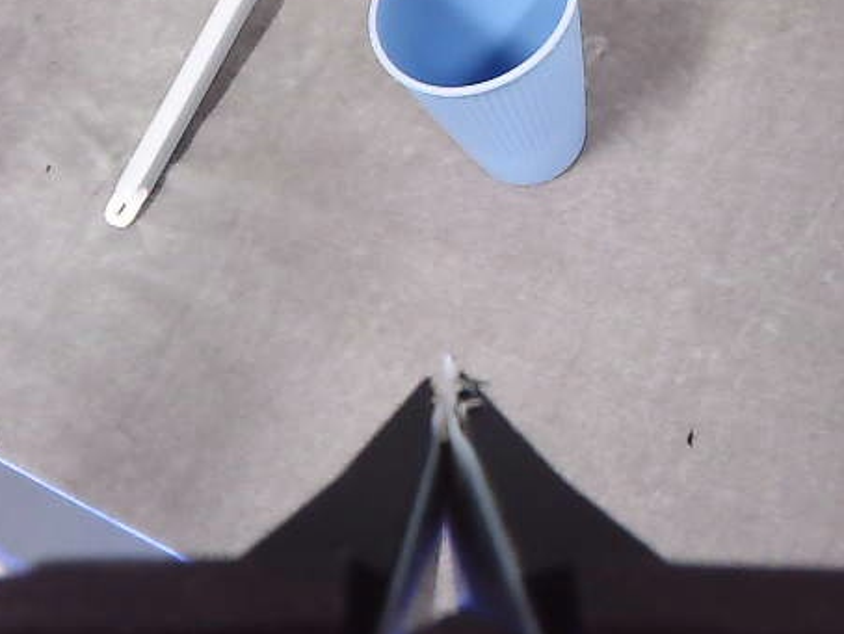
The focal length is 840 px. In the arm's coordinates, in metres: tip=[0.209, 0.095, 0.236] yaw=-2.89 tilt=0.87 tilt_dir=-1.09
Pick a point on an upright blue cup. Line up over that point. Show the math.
Upright blue cup: at (491, 45)
Where the gripper would land: (593, 561)
Error right in the image ~ -0.026 m
Error up in the image ~ 0.223 m
Image right, in the arm's axes = (cos(yaw), sin(yaw)) = (cos(-2.89), sin(-2.89)) = (-0.969, -0.249)
Image up, in the arm's axes = (-sin(yaw), cos(yaw)) = (0.249, -0.969)
Move = error right * image right + error up * image up = -0.026 * (-0.969, -0.249) + 0.223 * (0.249, -0.969) = (0.081, -0.210) m
New position = tip + move = (0.209, 0.095) + (0.081, -0.210) = (0.290, -0.115) m
Length of the move = sqrt(0.081**2 + (-0.210)**2) = 0.225 m
Already lined up (within 0.02 m)? 0.225 >= 0.02, so no
